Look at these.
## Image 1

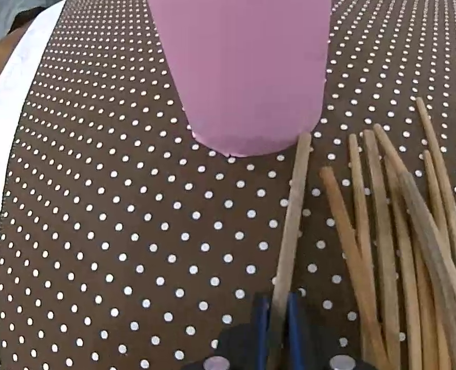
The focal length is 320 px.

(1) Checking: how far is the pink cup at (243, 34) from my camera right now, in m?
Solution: 0.103 meters, roughly.
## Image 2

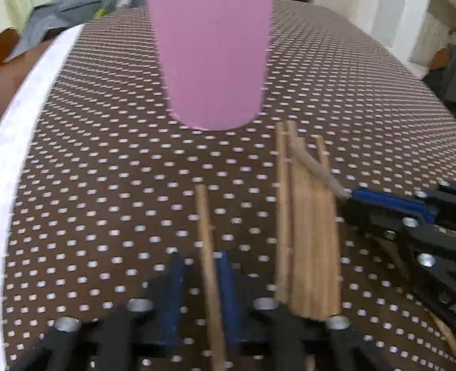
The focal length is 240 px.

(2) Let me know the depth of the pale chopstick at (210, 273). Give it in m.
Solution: Around 0.126 meters.
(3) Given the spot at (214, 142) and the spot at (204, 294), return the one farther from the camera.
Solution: Looks like the spot at (214, 142).
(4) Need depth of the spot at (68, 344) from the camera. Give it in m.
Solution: Roughly 0.050 meters.
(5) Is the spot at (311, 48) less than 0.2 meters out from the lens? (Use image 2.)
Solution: Nope.
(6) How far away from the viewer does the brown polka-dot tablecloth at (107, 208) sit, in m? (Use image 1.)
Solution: 0.167 meters, roughly.
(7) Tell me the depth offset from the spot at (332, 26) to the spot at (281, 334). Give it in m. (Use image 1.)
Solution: Close to -0.122 meters.
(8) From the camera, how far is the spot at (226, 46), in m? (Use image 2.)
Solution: Its depth is about 0.116 meters.
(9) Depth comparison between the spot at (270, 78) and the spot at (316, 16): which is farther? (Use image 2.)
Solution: The spot at (316, 16), I'd say.
